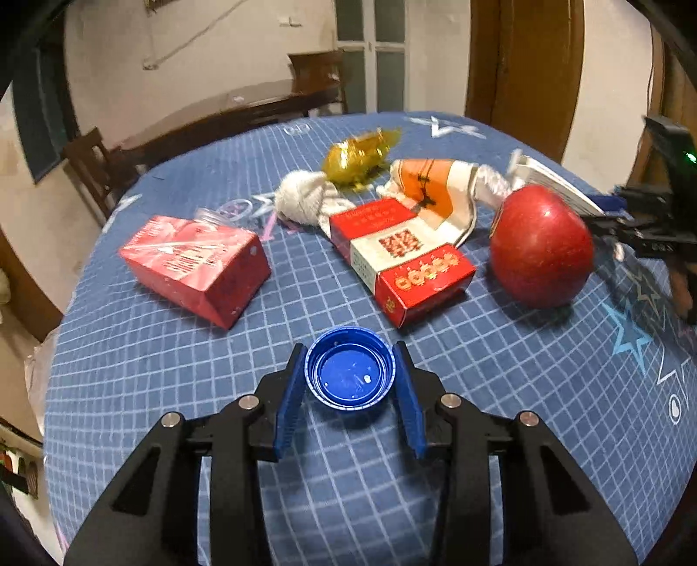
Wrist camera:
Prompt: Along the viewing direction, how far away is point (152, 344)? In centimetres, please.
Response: 14.4 centimetres

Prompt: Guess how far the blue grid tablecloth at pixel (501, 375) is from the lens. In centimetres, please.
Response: 12.4 centimetres

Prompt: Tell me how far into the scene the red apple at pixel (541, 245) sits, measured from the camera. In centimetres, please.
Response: 10.7 centimetres

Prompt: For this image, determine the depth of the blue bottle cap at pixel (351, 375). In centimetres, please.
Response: 11.3 centimetres

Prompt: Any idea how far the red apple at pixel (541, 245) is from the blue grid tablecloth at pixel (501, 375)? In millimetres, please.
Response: 72 millimetres

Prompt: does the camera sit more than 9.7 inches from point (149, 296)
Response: Nope

